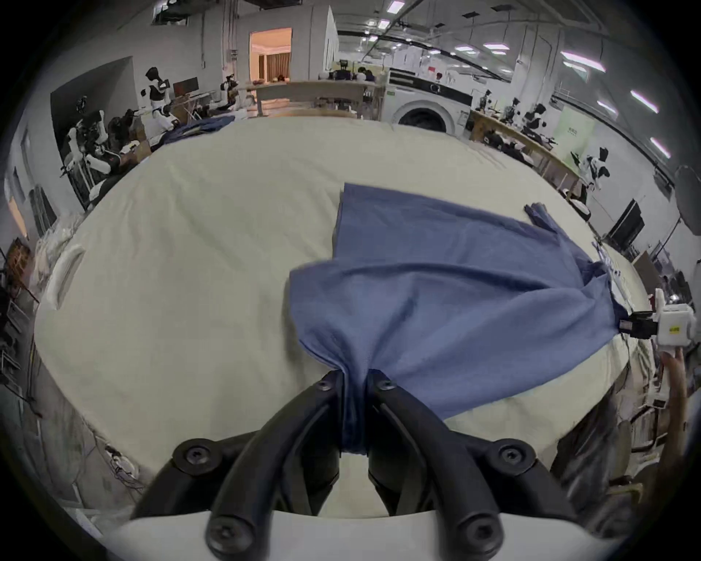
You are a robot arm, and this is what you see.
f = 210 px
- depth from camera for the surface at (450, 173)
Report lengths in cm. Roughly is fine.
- roughly 42 cm
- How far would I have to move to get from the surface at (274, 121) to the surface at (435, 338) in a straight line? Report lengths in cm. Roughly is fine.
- roughly 90 cm
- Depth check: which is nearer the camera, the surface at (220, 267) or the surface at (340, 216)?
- the surface at (220, 267)
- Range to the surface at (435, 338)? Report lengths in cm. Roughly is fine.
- roughly 17 cm
